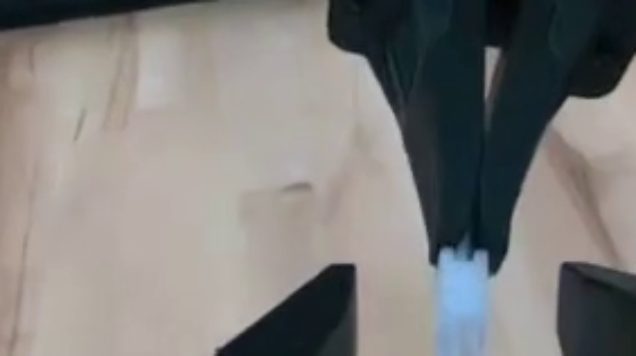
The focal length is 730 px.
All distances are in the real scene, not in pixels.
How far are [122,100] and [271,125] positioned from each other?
0.300 feet

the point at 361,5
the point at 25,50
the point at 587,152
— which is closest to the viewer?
the point at 361,5

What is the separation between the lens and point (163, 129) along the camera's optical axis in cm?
41.3

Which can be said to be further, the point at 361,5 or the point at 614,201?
the point at 614,201

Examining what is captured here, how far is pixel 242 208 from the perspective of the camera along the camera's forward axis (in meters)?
0.37

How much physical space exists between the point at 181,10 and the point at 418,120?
15.20 inches

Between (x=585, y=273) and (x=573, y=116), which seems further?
(x=573, y=116)

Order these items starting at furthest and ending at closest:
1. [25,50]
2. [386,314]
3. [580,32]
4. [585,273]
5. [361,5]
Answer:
[25,50] → [386,314] → [361,5] → [580,32] → [585,273]

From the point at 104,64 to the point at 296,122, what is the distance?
0.13 metres

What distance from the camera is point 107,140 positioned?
1.350 ft

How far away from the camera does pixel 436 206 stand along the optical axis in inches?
4.79

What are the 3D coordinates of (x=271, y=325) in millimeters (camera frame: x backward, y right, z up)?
(-82, -5, -16)

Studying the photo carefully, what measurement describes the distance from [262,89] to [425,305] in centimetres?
17.0

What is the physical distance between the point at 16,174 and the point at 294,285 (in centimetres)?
16.7

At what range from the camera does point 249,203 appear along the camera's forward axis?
374 millimetres

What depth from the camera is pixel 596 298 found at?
3.49 inches

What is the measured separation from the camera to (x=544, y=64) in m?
0.13

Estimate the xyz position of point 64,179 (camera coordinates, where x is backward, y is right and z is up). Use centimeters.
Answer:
(-39.5, -13.1, 0.0)

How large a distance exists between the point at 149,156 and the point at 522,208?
198mm

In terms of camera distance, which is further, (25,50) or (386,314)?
(25,50)

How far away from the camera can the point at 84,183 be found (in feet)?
1.29

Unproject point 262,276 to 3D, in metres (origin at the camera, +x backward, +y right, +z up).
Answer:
(-0.344, -0.025, -0.045)

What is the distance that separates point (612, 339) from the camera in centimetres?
8.4
